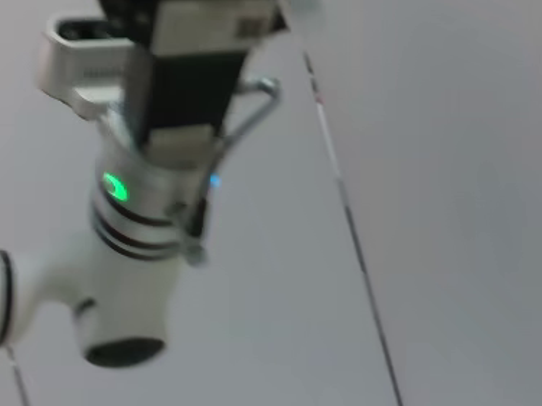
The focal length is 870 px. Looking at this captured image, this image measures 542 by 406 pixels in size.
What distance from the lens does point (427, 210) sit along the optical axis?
0.91 meters

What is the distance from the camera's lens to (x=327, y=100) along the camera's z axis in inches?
40.93

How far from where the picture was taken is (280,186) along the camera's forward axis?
40.09 inches

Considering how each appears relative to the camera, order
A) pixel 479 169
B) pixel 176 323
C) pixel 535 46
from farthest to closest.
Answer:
pixel 176 323 → pixel 479 169 → pixel 535 46

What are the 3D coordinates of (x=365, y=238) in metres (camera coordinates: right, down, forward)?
(0.112, 0.042, 1.028)

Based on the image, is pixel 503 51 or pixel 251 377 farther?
pixel 251 377

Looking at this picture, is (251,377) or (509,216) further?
(251,377)

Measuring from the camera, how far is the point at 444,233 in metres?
0.90

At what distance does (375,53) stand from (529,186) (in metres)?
0.25

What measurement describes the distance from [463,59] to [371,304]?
34.3cm

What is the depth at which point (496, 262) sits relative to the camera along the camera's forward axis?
0.83 meters

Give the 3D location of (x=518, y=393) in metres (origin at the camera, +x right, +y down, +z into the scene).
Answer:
(0.245, 0.190, 0.844)

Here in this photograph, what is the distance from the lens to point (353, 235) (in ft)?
3.42

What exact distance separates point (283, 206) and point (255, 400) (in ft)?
0.74

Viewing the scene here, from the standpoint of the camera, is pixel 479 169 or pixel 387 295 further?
pixel 387 295

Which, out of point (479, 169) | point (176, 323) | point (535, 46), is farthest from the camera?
point (176, 323)

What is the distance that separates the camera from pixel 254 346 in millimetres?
982

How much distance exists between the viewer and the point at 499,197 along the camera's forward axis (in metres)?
0.81

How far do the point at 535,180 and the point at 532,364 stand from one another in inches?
7.22

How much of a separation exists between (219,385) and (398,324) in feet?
0.71

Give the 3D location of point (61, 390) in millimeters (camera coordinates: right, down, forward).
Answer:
(-212, 192, 905)

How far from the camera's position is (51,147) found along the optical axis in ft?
3.06

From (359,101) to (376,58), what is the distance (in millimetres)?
63
